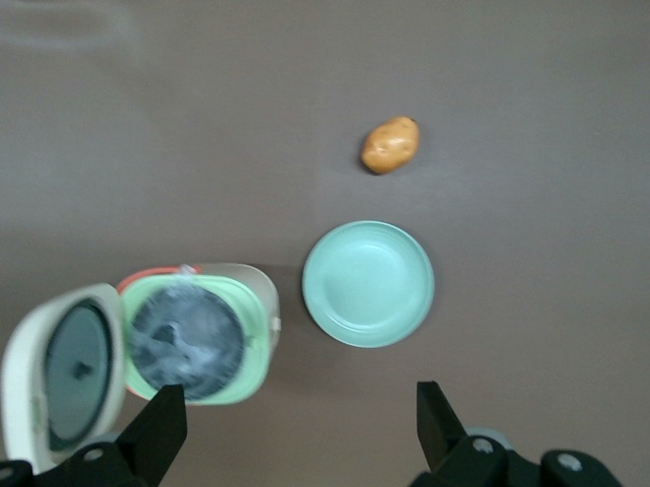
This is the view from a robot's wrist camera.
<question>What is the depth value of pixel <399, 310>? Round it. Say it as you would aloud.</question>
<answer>Sixty-two centimetres.</answer>
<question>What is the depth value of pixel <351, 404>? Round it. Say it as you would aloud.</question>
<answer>Sixty-five centimetres.</answer>
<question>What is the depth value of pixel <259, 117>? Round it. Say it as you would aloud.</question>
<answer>Sixty-one centimetres.</answer>
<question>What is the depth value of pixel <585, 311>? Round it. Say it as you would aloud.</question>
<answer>Sixty-three centimetres.</answer>
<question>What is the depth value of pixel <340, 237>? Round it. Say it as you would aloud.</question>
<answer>Sixty-one centimetres.</answer>
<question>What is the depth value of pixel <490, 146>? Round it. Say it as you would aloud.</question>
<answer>Sixty-one centimetres.</answer>
